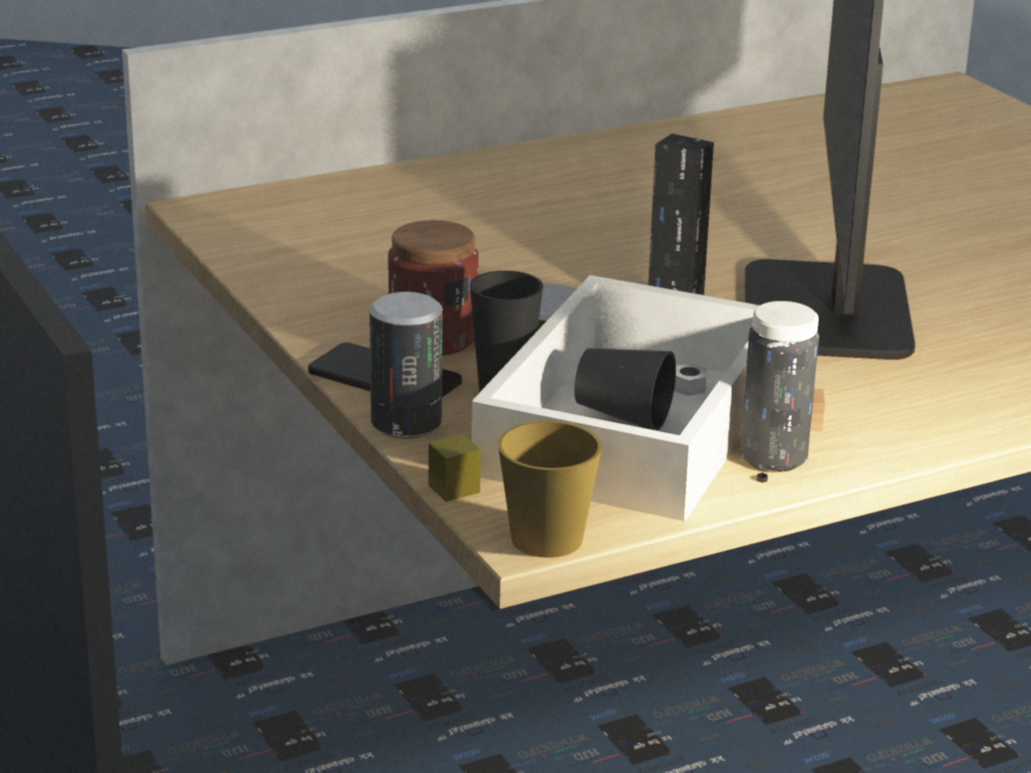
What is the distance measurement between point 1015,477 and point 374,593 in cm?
102.3

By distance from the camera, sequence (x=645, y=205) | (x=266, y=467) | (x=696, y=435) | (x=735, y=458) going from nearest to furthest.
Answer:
(x=696, y=435) < (x=735, y=458) < (x=645, y=205) < (x=266, y=467)

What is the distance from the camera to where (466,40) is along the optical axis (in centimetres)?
262.2

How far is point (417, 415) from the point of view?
2.00 m

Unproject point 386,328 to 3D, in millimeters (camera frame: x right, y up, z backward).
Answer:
(-116, 52, -1963)

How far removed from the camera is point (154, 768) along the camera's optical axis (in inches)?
102.46

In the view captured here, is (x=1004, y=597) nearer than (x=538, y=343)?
No

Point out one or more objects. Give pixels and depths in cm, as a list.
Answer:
- nut (690, 379): 209.0 cm
- can (405, 364): 197.4 cm

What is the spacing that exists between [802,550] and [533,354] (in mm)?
1165

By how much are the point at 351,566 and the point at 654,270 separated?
0.82m

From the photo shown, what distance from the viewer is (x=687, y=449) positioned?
185.7 centimetres

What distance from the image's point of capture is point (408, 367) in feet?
6.48

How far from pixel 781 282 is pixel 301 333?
1.688 feet

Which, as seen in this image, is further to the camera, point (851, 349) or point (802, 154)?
point (802, 154)

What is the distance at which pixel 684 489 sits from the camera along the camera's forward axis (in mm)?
1874

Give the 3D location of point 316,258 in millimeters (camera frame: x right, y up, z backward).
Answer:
(-216, 139, -2379)

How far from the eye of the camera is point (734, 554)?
3.07 metres

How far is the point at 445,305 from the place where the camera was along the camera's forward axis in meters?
2.14
